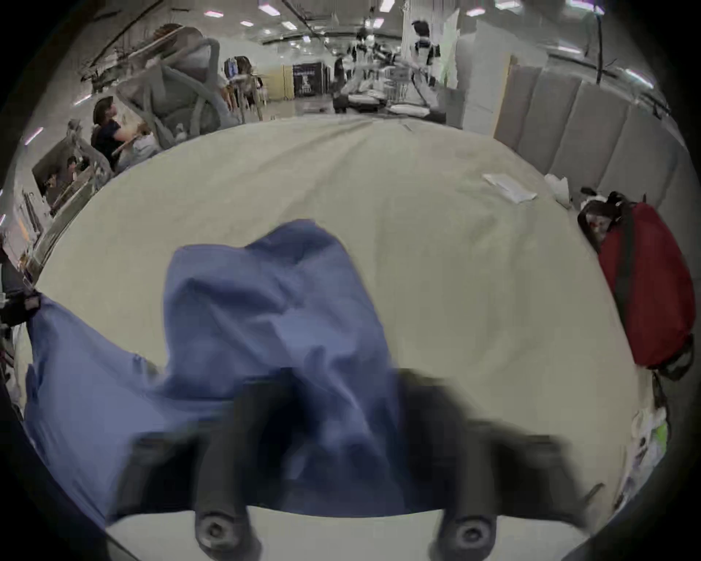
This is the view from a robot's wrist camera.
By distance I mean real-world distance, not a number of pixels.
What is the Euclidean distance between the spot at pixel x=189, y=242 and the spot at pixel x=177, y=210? 0.095 meters
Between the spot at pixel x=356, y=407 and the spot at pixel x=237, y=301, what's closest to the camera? the spot at pixel x=356, y=407
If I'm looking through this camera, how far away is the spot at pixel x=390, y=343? 0.118 meters
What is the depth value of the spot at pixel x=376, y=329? 0.106 meters
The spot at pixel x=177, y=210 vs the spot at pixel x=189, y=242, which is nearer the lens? the spot at pixel x=189, y=242
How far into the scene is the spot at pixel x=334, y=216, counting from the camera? 0.184 meters
